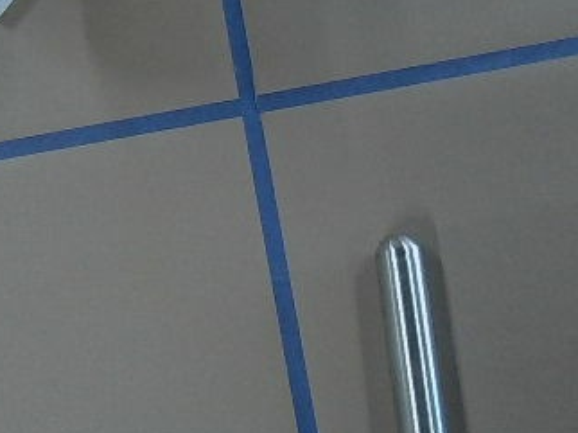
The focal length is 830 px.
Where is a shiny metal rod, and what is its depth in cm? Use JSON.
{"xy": [408, 311], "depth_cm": 41.4}
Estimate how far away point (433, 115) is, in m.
0.439
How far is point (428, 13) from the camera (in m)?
0.444
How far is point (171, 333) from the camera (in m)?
0.434
